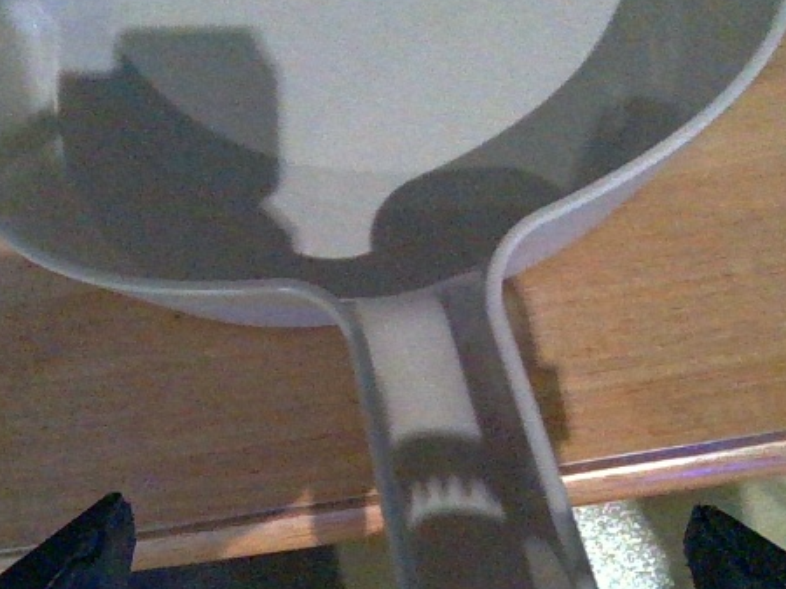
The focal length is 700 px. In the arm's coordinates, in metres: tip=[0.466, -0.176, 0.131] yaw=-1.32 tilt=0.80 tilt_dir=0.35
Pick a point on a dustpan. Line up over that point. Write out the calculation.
Dustpan: at (313, 105)
Spot straight below the gripper: (407, 531)
Error right in the picture ≈ -0.029 m
Error up in the picture ≈ 0.133 m
Picture right, in the arm's axes = (cos(yaw), sin(yaw)) = (cos(-1.32), sin(-1.32)) = (0.248, -0.969)
Picture up, in the arm's axes = (-sin(yaw), cos(yaw)) = (0.969, 0.248)
Move = error right × picture right + error up × picture up = -0.029 × (0.248, -0.969) + 0.133 × (0.969, 0.248) = (0.122, 0.061) m
Target = tip + move = (0.466, -0.176) + (0.122, 0.061) = (0.588, -0.115) m
Length of the move = √(0.122² + 0.061²) = 0.136 m
Lined up already (within 0.02 m)? 0.136 ≥ 0.02, so no
